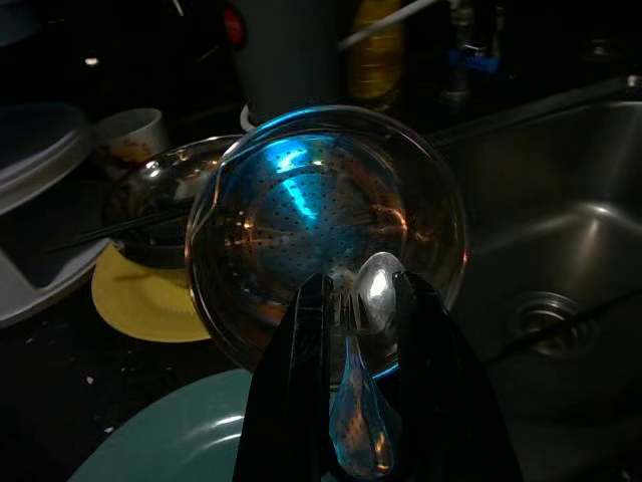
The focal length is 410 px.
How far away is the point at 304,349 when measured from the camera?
7.6 cm

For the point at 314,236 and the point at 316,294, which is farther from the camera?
the point at 314,236

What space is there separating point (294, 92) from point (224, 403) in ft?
1.04

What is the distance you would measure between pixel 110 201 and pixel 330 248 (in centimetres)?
22.8

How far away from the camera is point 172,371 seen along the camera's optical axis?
282 millimetres

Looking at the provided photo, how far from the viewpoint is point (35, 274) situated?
1.109 ft

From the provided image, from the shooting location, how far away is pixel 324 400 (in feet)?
0.23

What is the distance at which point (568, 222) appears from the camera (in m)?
0.52

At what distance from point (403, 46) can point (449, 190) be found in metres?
0.42

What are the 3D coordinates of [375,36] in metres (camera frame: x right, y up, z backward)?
(0.066, 0.239, -0.497)

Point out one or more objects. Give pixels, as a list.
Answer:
- silver spoon (362,378)

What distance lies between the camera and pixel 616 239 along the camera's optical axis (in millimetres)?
519

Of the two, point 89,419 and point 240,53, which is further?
point 240,53

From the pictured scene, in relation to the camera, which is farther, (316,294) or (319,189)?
(319,189)

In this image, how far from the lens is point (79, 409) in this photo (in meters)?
0.27

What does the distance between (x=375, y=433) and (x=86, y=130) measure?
391 millimetres

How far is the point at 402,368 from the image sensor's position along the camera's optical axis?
0.265 ft

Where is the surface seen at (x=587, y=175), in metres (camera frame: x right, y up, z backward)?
(0.346, 0.075, -0.526)
